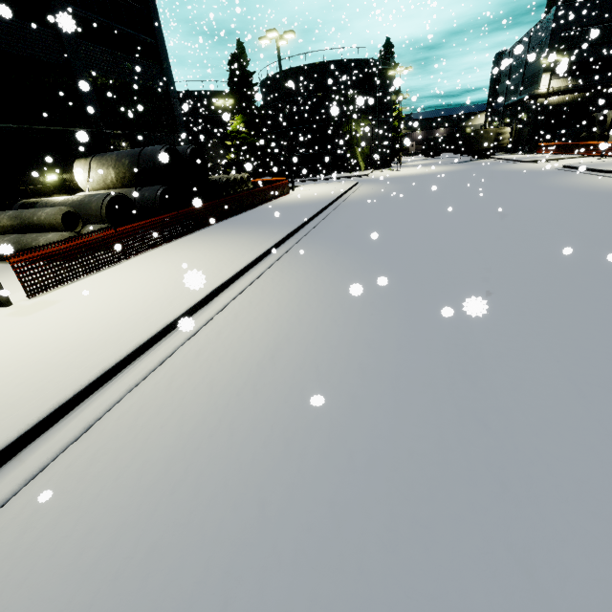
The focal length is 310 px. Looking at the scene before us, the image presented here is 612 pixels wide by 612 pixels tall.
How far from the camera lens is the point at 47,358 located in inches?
182

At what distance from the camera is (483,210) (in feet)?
40.7

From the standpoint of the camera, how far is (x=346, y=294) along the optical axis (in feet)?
20.8

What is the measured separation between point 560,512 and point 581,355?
245cm

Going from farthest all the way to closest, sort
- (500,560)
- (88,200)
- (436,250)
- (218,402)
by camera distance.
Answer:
(88,200) → (436,250) → (218,402) → (500,560)

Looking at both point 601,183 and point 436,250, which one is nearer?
point 436,250

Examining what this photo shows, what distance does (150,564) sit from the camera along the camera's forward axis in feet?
7.47

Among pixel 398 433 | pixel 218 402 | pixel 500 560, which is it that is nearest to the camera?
pixel 500 560

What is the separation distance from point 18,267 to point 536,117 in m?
53.5

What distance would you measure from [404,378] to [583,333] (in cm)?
279

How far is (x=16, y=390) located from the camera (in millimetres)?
3949

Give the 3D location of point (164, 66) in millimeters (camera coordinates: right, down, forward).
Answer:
(-10508, -17846, 22797)

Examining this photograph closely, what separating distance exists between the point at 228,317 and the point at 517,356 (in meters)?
4.67

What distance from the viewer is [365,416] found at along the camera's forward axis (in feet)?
11.0

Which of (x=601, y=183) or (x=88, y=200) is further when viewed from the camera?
(x=601, y=183)

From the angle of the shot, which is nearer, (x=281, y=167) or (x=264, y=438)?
(x=264, y=438)

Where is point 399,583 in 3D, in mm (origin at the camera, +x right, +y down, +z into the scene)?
(622, 1855, 2043)

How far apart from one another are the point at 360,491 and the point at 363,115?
44.3 meters

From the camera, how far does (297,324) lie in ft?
17.6

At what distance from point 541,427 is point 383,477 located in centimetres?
169

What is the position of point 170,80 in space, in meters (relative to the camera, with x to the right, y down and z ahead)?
(-10.35, -17.23, 23.41)

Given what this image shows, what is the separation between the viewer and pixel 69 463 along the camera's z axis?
3.17 metres

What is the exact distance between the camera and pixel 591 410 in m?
3.14
